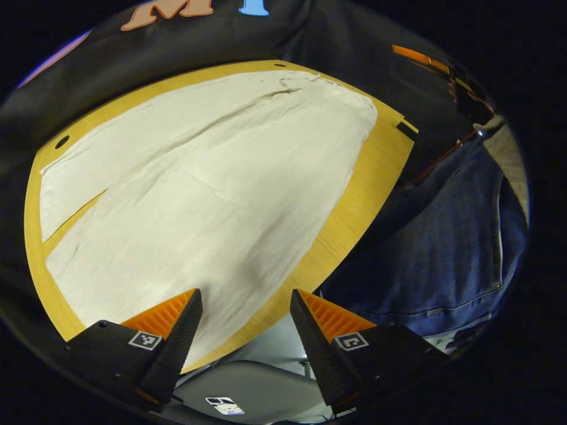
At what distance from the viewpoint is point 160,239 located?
158 mm

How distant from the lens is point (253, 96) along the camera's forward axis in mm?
342

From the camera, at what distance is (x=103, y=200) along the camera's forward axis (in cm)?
15.6

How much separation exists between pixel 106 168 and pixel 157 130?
0.114 meters

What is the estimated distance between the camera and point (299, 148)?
0.263m

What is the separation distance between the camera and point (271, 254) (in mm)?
180

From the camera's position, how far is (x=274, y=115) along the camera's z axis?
0.309 metres

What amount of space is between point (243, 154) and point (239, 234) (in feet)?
0.408

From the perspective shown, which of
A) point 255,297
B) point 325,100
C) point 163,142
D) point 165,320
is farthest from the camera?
point 325,100

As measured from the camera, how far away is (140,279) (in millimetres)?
132

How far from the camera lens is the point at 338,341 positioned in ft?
0.215

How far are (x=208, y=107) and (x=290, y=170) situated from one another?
0.758ft

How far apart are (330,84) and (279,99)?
234 millimetres

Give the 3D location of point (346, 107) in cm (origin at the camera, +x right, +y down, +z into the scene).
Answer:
(16.4, -27.7, 36.8)

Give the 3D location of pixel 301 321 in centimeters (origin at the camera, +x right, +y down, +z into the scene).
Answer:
(1.5, 8.1, 10.5)

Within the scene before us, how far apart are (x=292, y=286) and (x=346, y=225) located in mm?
106

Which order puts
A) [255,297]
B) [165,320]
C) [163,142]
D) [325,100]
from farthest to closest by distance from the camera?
1. [325,100]
2. [163,142]
3. [255,297]
4. [165,320]

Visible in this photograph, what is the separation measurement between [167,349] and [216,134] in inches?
11.21

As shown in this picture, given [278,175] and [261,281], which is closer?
[261,281]

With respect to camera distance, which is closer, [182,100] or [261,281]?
[261,281]

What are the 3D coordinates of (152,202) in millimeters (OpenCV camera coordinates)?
(-145, -14, 175)

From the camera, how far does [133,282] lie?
12.8 centimetres
